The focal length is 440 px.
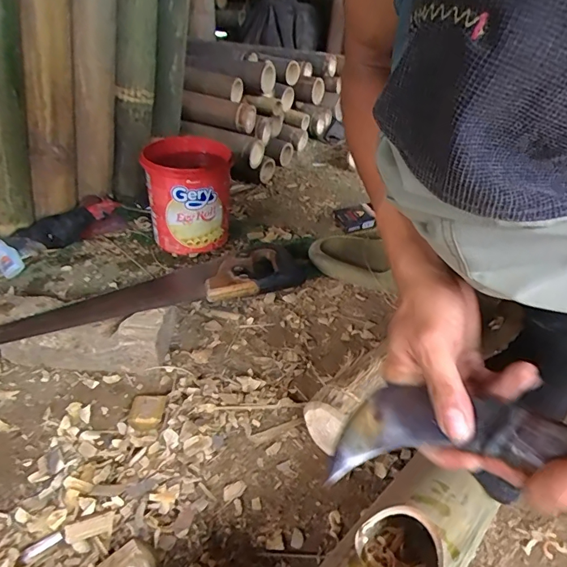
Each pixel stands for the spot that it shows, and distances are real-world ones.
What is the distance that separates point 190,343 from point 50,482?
221 millimetres

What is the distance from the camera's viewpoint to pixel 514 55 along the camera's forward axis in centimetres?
15.2

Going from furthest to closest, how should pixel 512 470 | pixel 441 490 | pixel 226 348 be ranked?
1. pixel 226 348
2. pixel 441 490
3. pixel 512 470

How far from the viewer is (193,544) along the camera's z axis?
1.273 ft

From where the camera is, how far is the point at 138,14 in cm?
76.8

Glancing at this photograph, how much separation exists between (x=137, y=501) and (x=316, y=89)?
3.512 ft

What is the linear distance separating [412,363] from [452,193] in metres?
0.140

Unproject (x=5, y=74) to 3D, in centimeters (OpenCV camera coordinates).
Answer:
(-40.6, -30.6, 64.6)

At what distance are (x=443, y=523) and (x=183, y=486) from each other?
235mm

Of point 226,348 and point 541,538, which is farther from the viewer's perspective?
point 226,348

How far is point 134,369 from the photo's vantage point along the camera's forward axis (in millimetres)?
528

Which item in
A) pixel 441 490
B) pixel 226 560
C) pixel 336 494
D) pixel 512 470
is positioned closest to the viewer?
pixel 512 470

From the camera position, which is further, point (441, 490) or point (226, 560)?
point (226, 560)

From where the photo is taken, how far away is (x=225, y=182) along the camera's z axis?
72.3 cm

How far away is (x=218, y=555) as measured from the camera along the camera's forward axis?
38.3 cm

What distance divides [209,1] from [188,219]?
5.141 feet

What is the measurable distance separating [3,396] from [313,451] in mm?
349

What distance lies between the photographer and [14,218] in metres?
0.697

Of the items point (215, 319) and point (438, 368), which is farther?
point (215, 319)

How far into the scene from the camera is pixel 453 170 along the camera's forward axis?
0.612ft

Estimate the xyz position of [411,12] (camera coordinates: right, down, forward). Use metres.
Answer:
(0.057, -0.121, 0.198)

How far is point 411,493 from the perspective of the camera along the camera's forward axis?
336 mm

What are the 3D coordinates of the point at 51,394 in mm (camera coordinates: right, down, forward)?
(-264, 126, 503)
